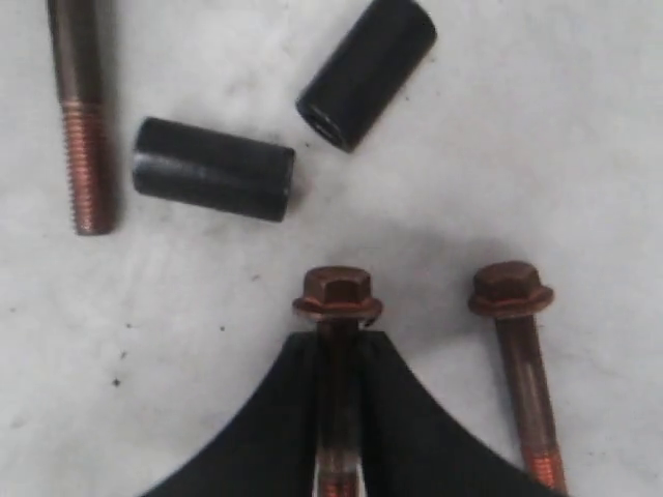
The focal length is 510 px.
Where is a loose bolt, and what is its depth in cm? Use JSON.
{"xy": [514, 351], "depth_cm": 13.1}
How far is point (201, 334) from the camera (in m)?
0.137
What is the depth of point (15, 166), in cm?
13.0
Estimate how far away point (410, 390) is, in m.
0.088
